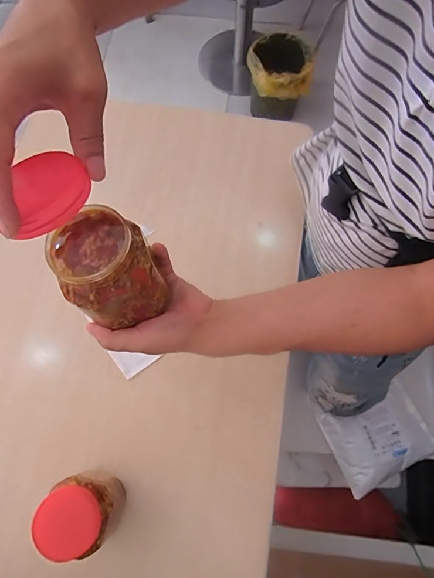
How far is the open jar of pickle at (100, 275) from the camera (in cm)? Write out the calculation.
Opposite edges: (84, 206), (140, 323)
Real span ≈ 11.1 cm
Span in pixels = √((140 − 84)² + (323 − 206)²) = 130 px
Focal length ≈ 380 px
Depth = focal length × real span / span in pixels = 380 × 11.1 / 130 = 32.4 cm
